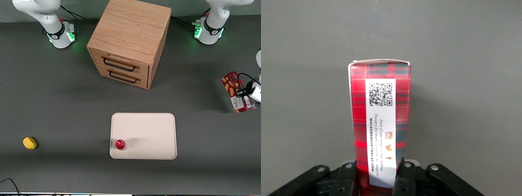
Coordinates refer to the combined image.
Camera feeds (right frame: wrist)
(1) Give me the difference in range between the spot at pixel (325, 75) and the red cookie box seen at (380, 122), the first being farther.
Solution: 18.8 cm
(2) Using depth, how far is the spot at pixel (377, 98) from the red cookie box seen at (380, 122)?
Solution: 1.7 cm
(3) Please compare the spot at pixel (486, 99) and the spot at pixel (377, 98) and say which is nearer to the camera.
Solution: the spot at pixel (377, 98)
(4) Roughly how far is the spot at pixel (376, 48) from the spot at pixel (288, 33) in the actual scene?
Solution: 16.0 cm
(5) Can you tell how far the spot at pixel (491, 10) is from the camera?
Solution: 26.4 cm
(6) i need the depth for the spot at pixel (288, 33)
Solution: 28.3 cm
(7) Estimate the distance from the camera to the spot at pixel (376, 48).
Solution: 28.4 cm
